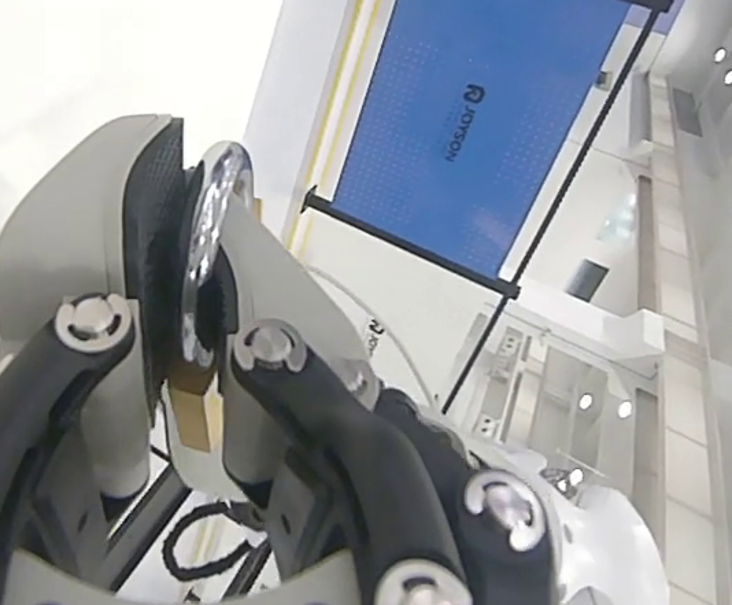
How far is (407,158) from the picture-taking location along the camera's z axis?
3.466m

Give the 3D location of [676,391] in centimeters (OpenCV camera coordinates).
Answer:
(367.7, 101.9, 924.5)

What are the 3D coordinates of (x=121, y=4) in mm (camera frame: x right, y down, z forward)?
(-131, -163, 325)

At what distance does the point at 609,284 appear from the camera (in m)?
10.167

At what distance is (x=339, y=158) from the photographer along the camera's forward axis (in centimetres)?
361.7

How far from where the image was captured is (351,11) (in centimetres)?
309.5

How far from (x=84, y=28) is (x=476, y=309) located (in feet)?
12.528

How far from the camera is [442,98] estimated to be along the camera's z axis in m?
3.218

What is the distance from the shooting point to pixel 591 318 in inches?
369.61

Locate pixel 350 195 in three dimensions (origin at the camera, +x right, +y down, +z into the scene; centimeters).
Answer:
(-7.8, -59.0, 371.5)

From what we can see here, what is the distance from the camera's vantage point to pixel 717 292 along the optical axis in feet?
33.541

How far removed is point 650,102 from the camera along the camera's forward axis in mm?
11206

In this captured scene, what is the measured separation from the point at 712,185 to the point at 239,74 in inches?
452.90

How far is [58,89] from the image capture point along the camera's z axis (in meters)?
0.312
